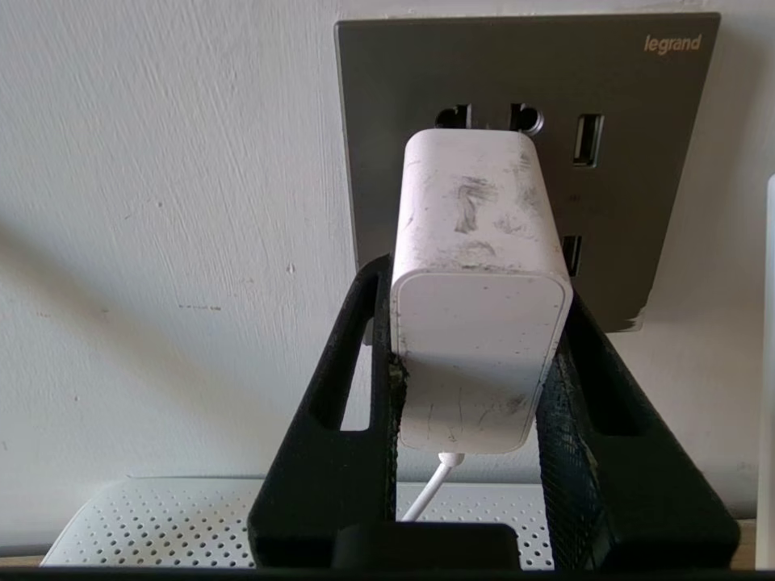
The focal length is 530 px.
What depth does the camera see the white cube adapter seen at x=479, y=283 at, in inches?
It's 3.4 in away.
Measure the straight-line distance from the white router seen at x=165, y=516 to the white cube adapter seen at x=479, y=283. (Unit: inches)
Around 6.4 in.
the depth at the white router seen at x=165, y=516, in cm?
It's 18.8 cm away.
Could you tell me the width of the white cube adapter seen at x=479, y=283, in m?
I'd estimate 0.030 m.
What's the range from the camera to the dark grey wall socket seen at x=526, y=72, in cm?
Estimated at 12.0 cm.
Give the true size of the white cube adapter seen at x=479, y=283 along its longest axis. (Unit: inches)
Roughly 2.8 in at its longest.
